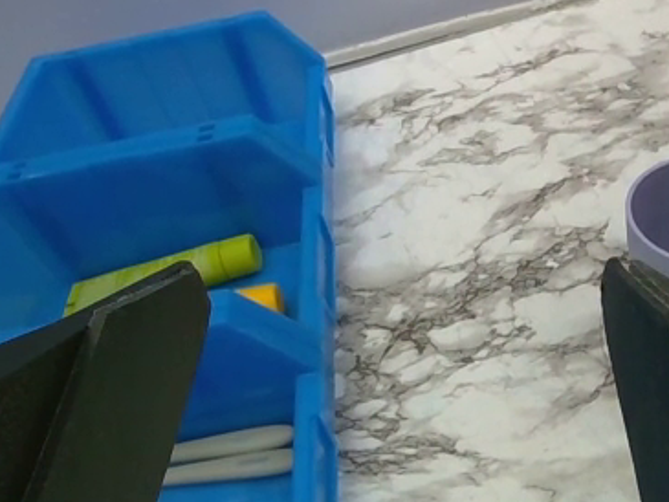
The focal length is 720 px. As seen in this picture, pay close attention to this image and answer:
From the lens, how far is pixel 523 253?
0.50 m

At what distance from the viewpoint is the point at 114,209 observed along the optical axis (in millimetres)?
541

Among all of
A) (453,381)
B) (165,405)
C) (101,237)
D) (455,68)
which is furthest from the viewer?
(455,68)

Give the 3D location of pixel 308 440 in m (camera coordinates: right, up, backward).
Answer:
(-0.012, -0.098, -0.389)

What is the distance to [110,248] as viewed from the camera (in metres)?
0.57

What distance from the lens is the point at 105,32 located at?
68.8 centimetres

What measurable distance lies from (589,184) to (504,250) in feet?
0.29

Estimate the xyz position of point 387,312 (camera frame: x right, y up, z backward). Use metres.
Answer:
(0.037, -0.041, -0.497)

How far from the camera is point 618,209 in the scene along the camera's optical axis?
0.50 m

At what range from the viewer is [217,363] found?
0.41 m

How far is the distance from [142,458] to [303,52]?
524mm

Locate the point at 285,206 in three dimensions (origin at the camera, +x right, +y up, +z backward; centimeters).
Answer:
(-3.5, 3.3, -53.1)

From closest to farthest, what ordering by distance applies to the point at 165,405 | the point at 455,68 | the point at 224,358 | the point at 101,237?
1. the point at 165,405
2. the point at 224,358
3. the point at 101,237
4. the point at 455,68

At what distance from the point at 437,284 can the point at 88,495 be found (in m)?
0.41

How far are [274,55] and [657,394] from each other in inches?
21.41

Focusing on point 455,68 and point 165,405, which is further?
point 455,68

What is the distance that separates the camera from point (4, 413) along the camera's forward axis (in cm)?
8.7

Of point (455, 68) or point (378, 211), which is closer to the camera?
point (378, 211)

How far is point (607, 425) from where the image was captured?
403 mm

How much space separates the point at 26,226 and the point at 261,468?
25.1 centimetres

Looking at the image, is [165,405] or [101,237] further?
[101,237]

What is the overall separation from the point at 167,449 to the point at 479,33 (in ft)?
2.06

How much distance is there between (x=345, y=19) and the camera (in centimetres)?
71.1
